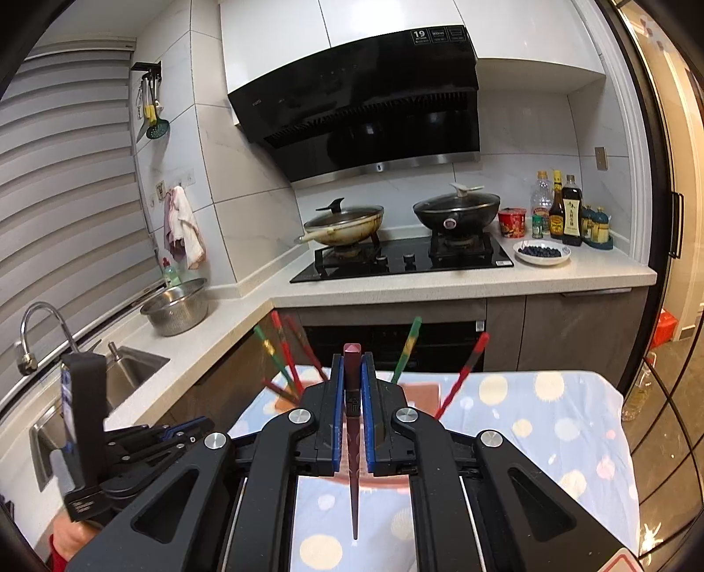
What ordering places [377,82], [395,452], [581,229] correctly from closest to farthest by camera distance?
[395,452] < [377,82] < [581,229]

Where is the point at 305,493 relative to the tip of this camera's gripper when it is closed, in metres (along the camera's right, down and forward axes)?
(-0.069, 0.240, 0.177)

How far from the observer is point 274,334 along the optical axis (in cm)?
91.6

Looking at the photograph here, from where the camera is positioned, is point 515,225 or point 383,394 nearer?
point 383,394

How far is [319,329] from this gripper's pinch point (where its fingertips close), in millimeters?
792

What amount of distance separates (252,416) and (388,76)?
39.78 inches

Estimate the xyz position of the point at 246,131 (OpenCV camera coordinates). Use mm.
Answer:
(-429, -660, 891)

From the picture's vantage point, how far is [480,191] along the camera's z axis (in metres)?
1.067

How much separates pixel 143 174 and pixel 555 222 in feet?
5.720

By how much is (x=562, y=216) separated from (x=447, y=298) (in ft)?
2.108

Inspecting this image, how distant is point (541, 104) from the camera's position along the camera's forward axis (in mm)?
777

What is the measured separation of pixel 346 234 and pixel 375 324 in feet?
1.114

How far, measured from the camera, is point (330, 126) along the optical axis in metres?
0.942

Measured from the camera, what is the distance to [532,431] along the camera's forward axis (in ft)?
1.022

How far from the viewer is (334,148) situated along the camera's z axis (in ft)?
3.446

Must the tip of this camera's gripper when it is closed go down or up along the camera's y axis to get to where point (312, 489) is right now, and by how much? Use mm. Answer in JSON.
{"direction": "down", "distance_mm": 236}

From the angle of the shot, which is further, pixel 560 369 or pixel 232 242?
pixel 232 242

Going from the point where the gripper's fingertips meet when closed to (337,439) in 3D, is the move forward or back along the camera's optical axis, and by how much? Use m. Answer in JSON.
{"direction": "back", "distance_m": 0.058}

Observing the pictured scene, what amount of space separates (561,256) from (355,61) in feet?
2.945

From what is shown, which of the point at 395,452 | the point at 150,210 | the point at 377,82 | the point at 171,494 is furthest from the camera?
the point at 150,210

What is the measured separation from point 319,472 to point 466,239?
3.194 ft

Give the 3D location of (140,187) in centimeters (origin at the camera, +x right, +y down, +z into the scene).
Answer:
(-96.9, -49.3, 88.2)

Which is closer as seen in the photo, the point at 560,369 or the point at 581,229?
the point at 560,369

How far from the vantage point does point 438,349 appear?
0.810 meters

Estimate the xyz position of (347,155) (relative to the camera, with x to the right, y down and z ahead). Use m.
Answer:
(-0.027, -0.609, 1.073)

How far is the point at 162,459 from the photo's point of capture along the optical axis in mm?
133

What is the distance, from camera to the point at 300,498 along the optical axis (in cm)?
29.8
